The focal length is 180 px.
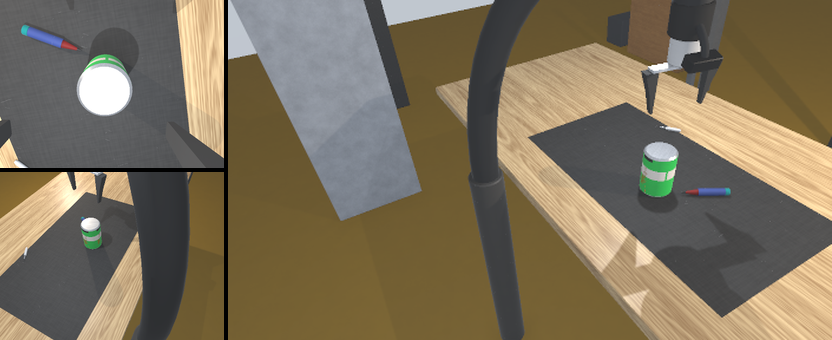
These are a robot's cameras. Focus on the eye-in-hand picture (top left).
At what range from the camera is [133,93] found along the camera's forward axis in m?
0.350

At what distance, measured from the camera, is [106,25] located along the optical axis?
1.032 ft

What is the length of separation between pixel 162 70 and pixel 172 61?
0.025m

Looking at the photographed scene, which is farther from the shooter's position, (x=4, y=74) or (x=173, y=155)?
(x=173, y=155)

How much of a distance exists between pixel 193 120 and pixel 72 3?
0.325m

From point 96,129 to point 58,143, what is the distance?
86mm

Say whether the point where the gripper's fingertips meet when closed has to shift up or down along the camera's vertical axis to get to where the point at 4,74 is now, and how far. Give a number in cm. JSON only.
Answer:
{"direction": "up", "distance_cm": 5.0}

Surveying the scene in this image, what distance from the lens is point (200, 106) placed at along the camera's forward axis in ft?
1.184

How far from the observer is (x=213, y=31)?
322mm

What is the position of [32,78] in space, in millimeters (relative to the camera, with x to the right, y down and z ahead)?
(-152, -11, 337)

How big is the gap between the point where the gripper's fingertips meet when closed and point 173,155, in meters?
0.331

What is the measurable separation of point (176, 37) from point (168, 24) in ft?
0.097

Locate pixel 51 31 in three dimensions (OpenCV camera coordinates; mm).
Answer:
(-108, -93, 315)

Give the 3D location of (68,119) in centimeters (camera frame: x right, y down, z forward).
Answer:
(-9.0, 7.2, 36.2)

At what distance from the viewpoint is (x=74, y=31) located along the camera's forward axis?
316mm

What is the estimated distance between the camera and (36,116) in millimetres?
359

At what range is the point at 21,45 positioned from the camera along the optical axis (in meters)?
0.320

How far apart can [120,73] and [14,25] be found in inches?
8.68

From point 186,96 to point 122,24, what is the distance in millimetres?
188

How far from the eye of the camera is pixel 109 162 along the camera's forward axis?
1.286 feet

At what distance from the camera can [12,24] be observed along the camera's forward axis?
0.311 m
